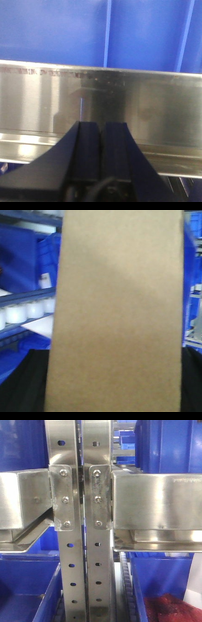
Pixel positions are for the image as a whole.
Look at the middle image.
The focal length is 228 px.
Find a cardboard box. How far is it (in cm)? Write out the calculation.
Location: (117, 310)
Opposite edges: (56, 307), (182, 310)
Apparent size = √((182 - 56)² + (310 - 307)²) = 126 px
True size ≈ 5.0 cm
Distance = focal length · true size / apparent size = 228 · 5.0 / 126 = 9.0 cm
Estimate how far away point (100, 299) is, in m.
0.090
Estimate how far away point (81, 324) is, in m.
0.090
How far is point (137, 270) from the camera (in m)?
0.090
